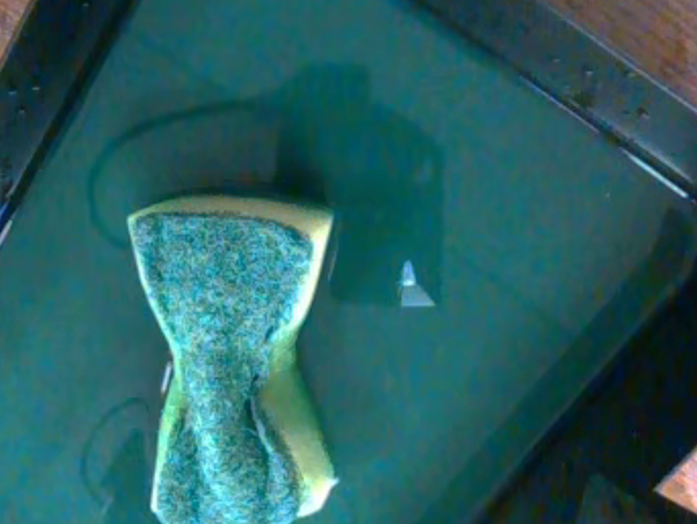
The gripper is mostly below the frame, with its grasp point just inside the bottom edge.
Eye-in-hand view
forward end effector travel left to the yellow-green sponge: 8.5 cm.
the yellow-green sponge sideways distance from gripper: 0.7 cm to the left.
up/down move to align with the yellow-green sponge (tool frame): 0.4 cm up.
